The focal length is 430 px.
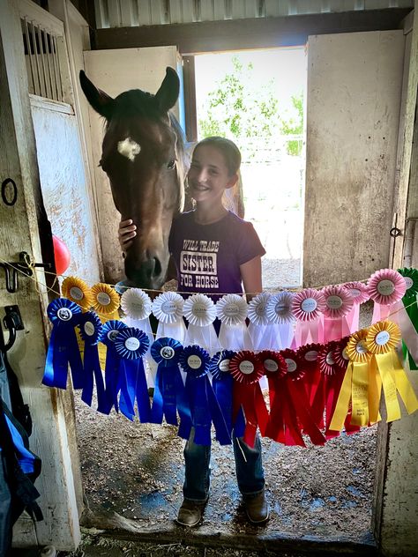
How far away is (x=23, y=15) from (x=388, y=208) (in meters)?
3.64

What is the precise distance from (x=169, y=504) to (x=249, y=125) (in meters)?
1.90

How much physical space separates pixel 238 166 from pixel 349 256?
10.6 ft

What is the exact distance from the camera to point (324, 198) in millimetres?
4438

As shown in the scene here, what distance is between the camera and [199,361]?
1.48m

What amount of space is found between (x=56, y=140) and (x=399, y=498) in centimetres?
323

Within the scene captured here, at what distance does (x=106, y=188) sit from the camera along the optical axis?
9.82 feet

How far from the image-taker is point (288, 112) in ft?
8.76

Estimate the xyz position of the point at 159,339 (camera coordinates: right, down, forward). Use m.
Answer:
(-0.18, 0.22, 1.51)

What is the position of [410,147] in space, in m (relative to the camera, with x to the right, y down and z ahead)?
(0.63, -0.41, 1.33)

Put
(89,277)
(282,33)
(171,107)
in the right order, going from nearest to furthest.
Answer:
(171,107) < (282,33) < (89,277)

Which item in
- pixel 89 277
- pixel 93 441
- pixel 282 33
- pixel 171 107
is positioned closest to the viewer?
pixel 171 107

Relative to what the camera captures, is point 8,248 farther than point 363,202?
No

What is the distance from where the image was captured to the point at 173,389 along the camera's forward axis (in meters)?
1.55

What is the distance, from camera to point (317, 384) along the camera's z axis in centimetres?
149

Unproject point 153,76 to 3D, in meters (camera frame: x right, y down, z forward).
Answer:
(-0.41, -1.50, 3.15)

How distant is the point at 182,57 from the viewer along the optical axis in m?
2.75

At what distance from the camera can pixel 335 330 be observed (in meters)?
1.46

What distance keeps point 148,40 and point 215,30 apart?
1.62 feet

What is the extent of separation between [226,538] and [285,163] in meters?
2.56

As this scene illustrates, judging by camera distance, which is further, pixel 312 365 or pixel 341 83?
pixel 341 83

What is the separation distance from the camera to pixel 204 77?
2.40 metres

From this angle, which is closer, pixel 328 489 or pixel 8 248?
pixel 8 248
